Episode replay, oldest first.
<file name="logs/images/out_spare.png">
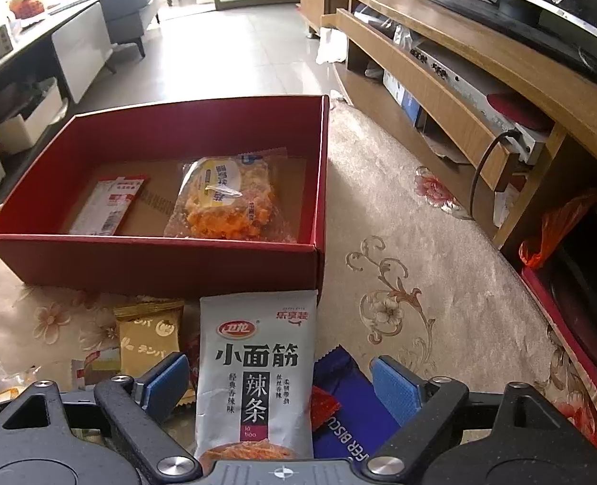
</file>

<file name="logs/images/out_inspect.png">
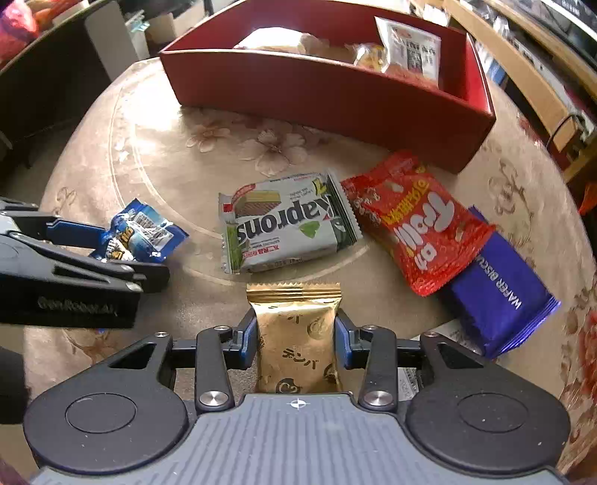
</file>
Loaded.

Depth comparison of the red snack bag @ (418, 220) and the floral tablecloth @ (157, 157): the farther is the floral tablecloth.
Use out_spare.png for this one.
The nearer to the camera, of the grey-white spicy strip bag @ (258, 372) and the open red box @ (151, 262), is the grey-white spicy strip bag.
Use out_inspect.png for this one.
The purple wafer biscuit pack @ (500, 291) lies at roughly 13.4 cm from the camera.
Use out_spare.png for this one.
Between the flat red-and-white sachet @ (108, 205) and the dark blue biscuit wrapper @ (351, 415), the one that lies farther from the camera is the flat red-and-white sachet.
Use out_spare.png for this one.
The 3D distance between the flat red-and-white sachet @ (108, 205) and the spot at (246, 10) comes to 224.3 cm.
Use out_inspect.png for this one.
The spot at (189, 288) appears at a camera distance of 16.7 cm.
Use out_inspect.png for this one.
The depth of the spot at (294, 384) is 11.5 cm.
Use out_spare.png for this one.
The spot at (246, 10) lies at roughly 196.2 cm from the camera.
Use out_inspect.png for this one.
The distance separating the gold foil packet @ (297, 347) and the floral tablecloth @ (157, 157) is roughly 19.6 cm.
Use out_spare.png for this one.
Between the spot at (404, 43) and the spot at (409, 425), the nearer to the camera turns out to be the spot at (409, 425).
